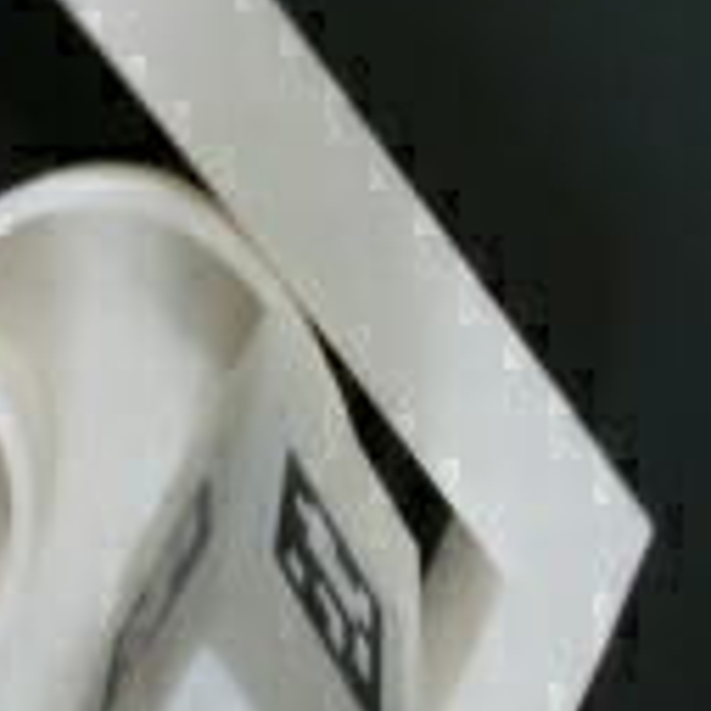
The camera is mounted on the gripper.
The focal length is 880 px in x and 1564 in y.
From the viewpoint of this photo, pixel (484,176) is 18.5 centimetres away.
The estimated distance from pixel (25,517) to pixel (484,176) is 9.8 centimetres.
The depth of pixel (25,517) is 15.0 centimetres.
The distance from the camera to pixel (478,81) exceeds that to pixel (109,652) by 5.6 centimetres.
